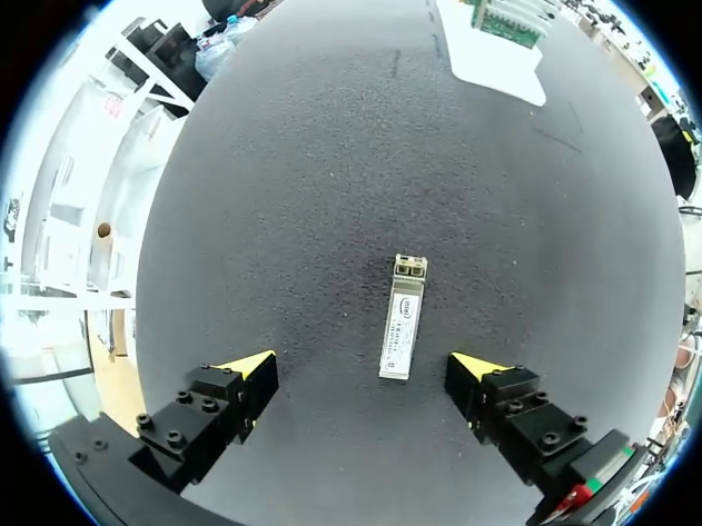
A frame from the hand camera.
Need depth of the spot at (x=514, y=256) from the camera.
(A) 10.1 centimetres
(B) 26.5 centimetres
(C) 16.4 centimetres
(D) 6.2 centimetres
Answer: A
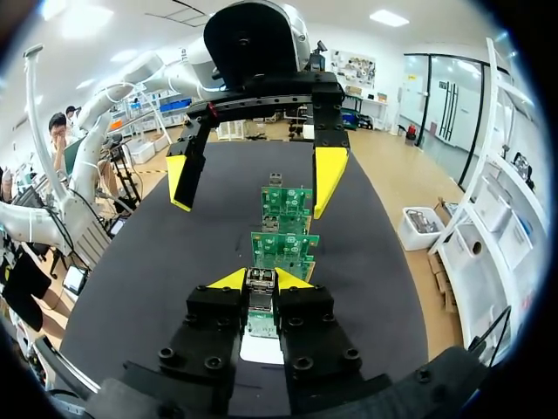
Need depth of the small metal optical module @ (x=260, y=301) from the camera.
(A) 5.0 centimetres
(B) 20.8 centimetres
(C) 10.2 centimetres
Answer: C
